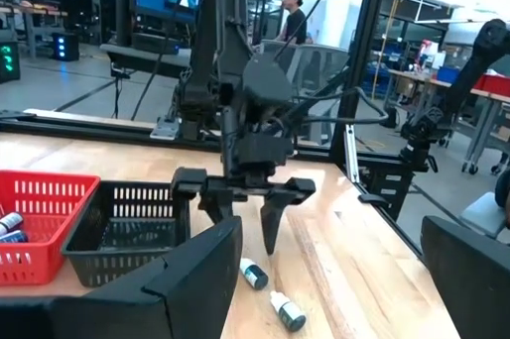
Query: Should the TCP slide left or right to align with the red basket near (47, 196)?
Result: left
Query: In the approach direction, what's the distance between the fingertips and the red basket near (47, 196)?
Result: 270 millimeters
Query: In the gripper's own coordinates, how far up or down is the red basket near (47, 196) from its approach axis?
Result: down: 113 millimeters
